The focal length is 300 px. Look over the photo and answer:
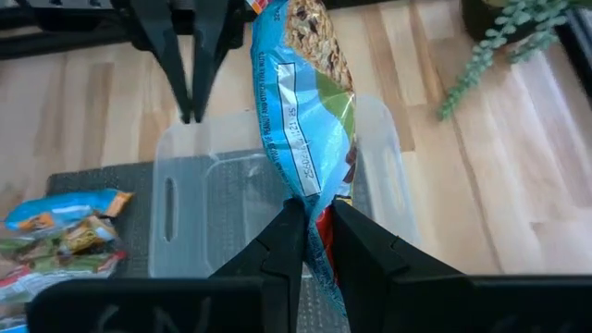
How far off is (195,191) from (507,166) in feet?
1.047

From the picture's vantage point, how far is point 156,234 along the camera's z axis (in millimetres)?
235

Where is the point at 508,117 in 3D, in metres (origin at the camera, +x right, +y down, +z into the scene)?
(0.224, -0.049, 0.312)

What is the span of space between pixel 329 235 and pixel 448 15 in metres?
0.376

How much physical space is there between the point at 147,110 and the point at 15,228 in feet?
0.585

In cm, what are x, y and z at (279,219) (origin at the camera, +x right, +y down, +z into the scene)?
(-0.4, 1.6, 8.7)

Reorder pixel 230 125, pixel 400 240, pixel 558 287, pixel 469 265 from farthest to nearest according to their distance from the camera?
pixel 230 125 > pixel 469 265 > pixel 400 240 > pixel 558 287

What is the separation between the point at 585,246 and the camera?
10.46 inches

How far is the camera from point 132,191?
32.9cm

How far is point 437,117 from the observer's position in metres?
0.320

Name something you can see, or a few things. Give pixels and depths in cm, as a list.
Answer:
- blue granola bar (305,111): 9.9 cm

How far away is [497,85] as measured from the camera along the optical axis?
32.5 cm

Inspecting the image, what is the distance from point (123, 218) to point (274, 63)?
29.9cm

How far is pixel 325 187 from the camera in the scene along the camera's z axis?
97 mm

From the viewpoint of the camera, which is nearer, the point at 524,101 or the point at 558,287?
the point at 558,287

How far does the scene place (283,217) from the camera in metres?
0.088

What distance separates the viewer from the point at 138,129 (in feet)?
1.164

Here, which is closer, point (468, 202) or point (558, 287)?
point (558, 287)
